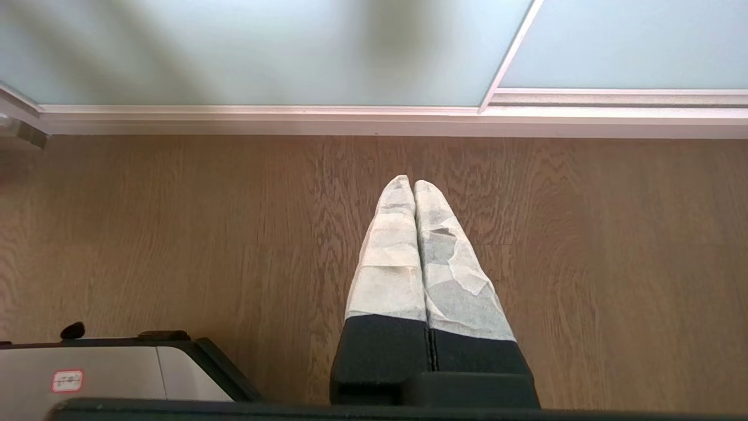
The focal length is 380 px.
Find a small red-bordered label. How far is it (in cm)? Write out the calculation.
Position in the image: (68, 378)
Edges: (52, 382), (82, 380)
Span in pixels = sqrt((82 - 52)^2 + (382 - 380)^2) = 30 px
True span ≈ 3.4 cm
Distance from the camera = focal length * true span / span in pixels = 380 * 3.4 / 30 = 43.1 cm
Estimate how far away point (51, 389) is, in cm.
41.5
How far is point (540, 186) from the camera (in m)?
0.764
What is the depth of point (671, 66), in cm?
62.5
